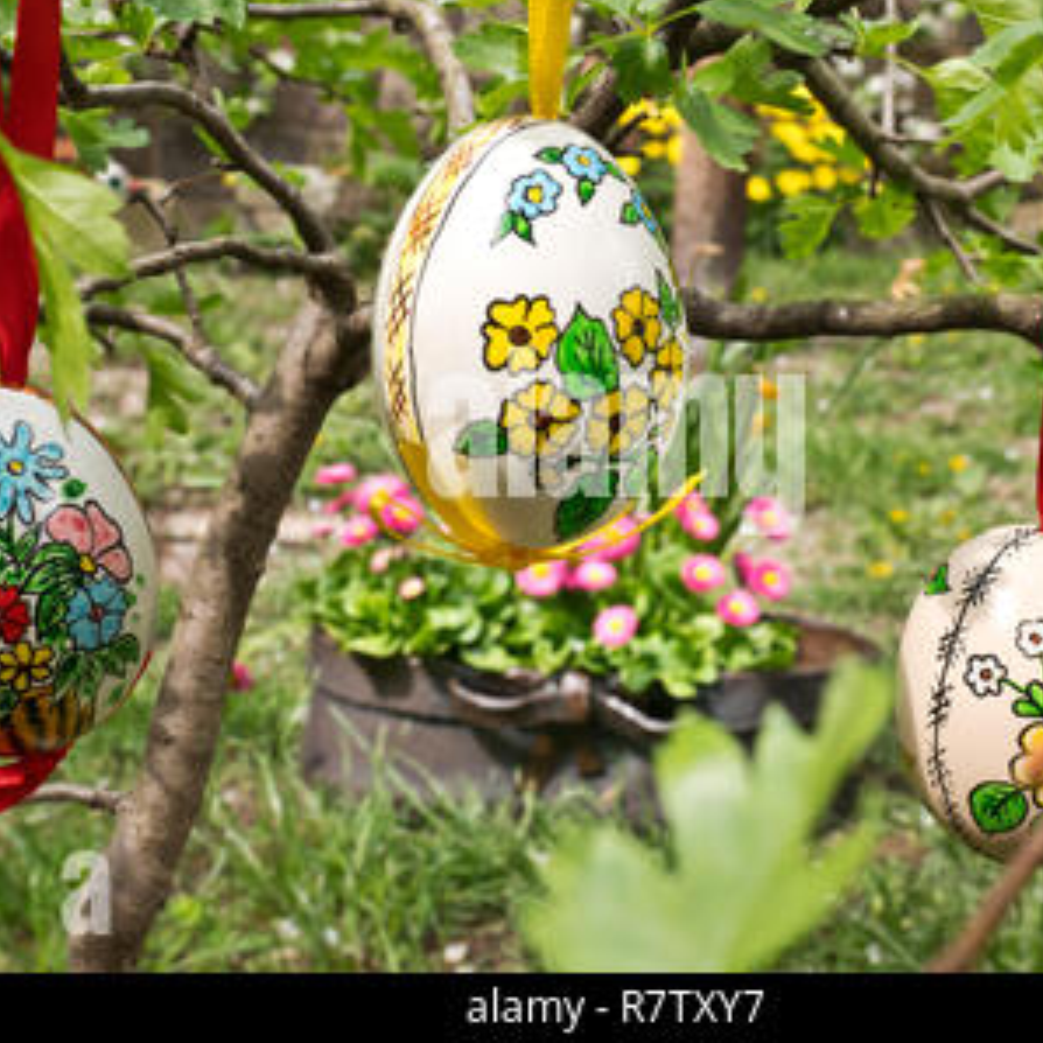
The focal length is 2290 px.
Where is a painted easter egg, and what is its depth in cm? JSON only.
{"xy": [526, 337], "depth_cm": 43.8}
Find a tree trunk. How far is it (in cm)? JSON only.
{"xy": [218, 631], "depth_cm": 59.2}
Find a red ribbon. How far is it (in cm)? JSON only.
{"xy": [26, 138], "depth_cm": 41.6}
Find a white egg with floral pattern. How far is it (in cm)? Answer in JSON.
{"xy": [1, 572], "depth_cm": 44.8}
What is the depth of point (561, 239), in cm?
44.3
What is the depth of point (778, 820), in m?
0.23
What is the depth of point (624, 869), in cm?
22.9
